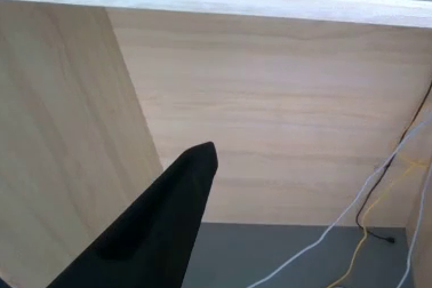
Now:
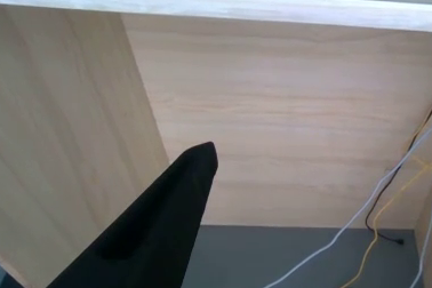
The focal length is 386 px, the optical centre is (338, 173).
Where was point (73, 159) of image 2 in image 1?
[57, 154]
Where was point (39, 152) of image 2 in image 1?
[20, 147]
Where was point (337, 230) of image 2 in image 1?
[326, 227]
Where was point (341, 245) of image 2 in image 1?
[330, 242]
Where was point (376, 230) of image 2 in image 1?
[365, 228]
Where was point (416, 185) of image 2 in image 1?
[406, 183]
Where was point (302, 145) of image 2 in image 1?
[291, 143]
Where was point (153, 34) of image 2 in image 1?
[140, 32]
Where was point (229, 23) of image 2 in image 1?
[215, 20]
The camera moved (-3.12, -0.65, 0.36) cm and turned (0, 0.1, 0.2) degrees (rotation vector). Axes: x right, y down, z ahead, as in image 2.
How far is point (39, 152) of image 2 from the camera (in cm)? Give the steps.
Match in image 1: (20, 147)
Lens distortion: small
With the camera's turn undone = (20, 147) rotated by (0, -0.1, -0.2) degrees = (19, 148)
Parallax in x = 19 − 39 = -20 px
Pixels from centre = 19 − 338 = -319 px
Depth = (focal length × move right − pixels from centre × move ahead) ÷ parallax = (386 × (-3.12) − (-319) × 0.36) ÷ (-20) = (-1204.32 − (-114.84)) ÷ (-20) = -1089.48 ÷ (-20) = 54.5 cm
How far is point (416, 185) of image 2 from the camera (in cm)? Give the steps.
Match in image 1: (406, 183)
Lens distortion: small
With the camera's turn undone = (406, 183) rotated by (0, -0.1, -0.2) degrees = (405, 183)
Parallax in x = 405 − 416 = -11 px
Pixels from centre = 405 − 338 = 67 px
Depth = (focal length × move right − pixels from centre × move ahead) ÷ parallax = (386 × (-3.12) − 67 × 0.36) ÷ (-11) = (-1204.32 − 24.12) ÷ (-11) = -1228.44 ÷ (-11) = 111.7 cm
